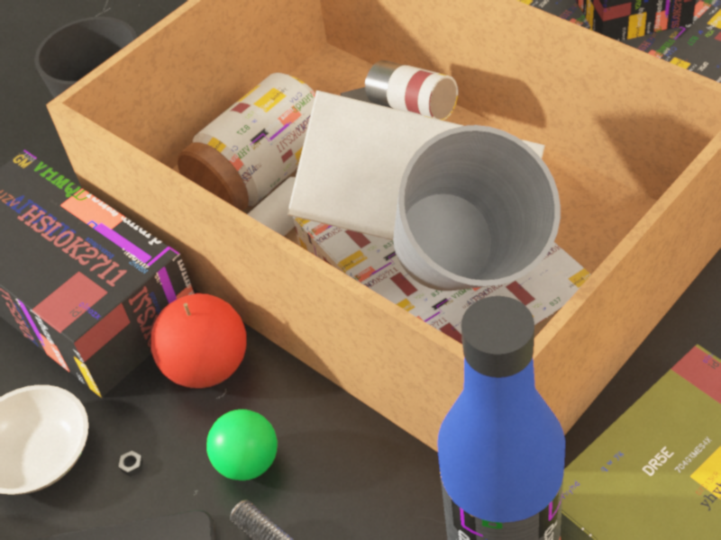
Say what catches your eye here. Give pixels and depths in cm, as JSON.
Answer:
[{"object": "cup", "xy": [474, 210], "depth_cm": 68.3}, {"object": "bowl", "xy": [39, 437], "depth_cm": 72.8}]

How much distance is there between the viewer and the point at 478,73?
0.84 metres

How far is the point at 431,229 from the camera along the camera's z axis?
676 millimetres

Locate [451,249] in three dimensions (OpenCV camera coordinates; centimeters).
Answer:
(5.5, -1.2, 67.6)

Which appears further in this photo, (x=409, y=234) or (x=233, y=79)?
(x=233, y=79)

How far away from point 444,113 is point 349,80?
0.444 feet

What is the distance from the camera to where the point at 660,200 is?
2.120 ft

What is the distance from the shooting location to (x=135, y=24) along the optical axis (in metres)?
1.00

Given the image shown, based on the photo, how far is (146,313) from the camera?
29.21 inches

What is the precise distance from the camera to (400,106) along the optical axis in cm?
81.7

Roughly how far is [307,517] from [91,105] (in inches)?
12.66

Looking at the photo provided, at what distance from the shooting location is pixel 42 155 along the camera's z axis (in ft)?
2.98

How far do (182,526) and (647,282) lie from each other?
31.3 cm

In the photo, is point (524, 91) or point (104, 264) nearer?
point (104, 264)

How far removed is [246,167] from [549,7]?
0.974ft

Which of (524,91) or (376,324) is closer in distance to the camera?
(376,324)

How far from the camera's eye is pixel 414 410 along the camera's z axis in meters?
0.68

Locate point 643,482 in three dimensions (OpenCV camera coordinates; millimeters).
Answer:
(157, 118, 628)
